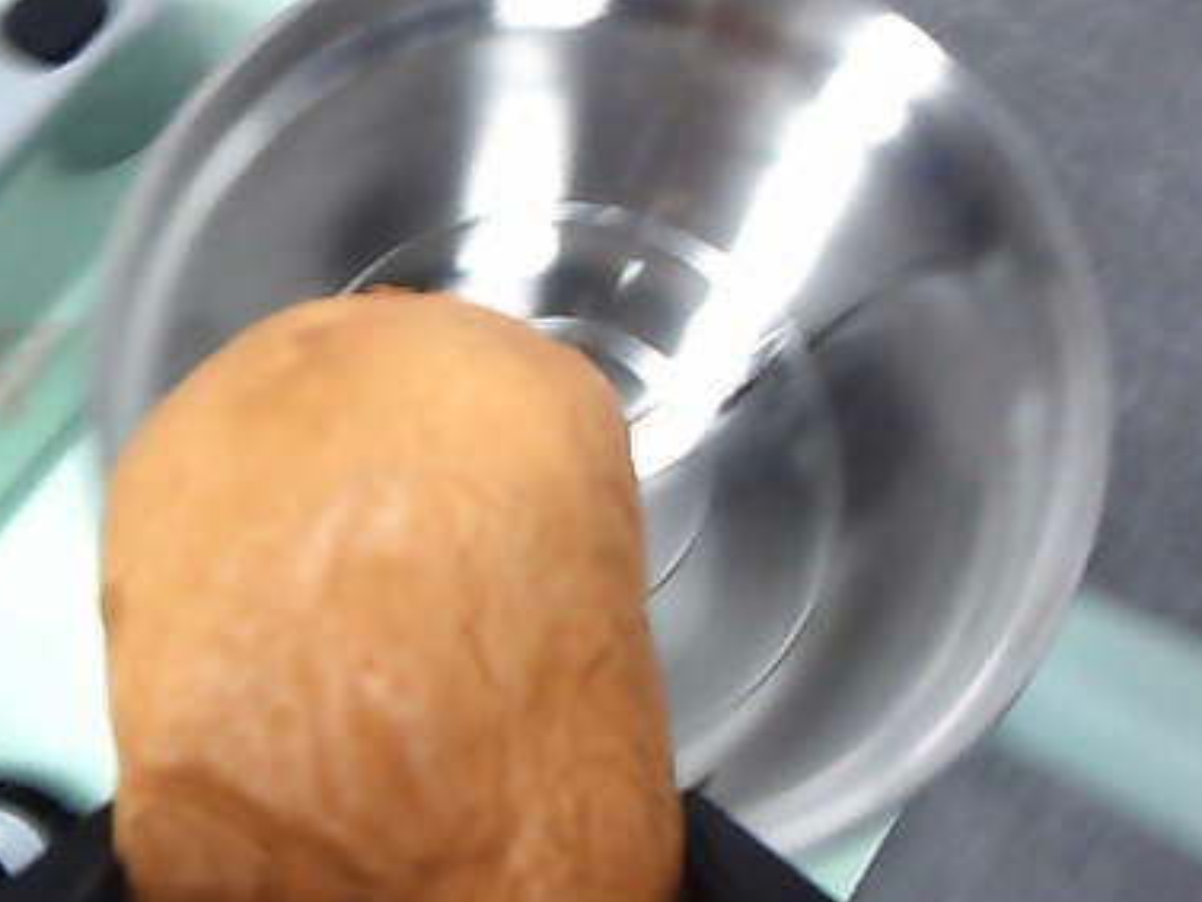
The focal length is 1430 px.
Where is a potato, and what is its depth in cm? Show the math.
Pixel: (393, 760)
Edges: (114, 817), (670, 767)
Span in pixels = √((670 - 114)² + (817 - 767)²) = 558 px
Actual span ≈ 4.1 cm
Depth = focal length × actual span / span in pixels = 1430 × 4.1 / 558 = 10.5 cm
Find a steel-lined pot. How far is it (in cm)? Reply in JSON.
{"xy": [856, 377], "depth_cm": 26.0}
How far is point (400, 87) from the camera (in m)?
0.248
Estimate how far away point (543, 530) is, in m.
0.106
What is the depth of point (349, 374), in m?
0.110
